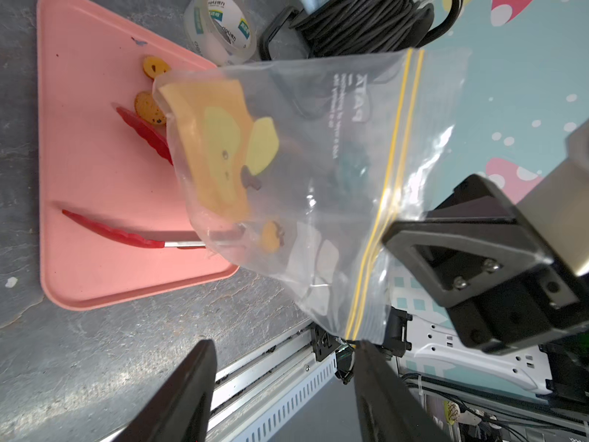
Query: Would a leftward sideways sweep of the gripper, in the camera's view, be the direction that could clip the tape roll?
Result: Yes
Query: For someone facing the lens head-on, which arm, right or left, could reach the tape roll without crossing their body?
Result: Right
